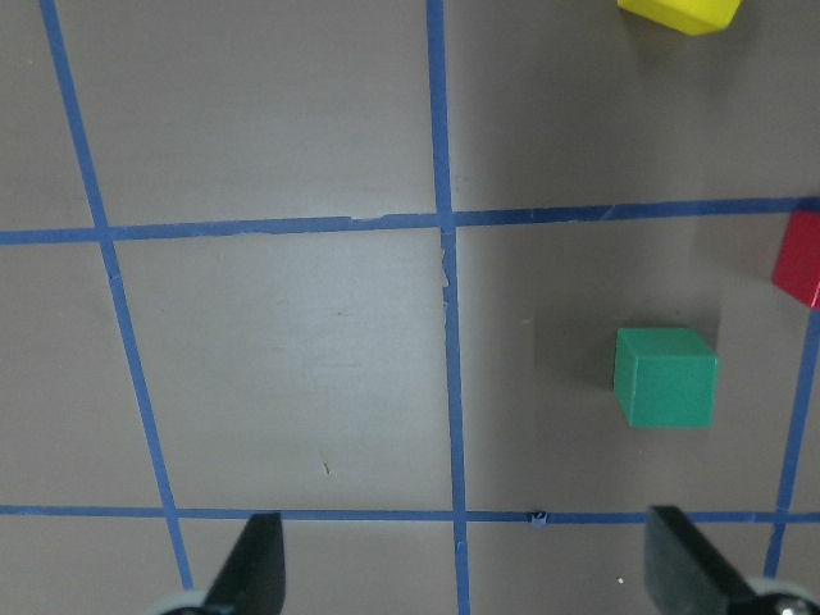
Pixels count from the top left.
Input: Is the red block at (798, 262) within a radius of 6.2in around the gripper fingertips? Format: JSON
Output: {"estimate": false}
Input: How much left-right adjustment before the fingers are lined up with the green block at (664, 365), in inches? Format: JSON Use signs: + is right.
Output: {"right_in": 5.4}
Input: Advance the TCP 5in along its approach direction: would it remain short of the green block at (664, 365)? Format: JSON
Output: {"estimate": true}
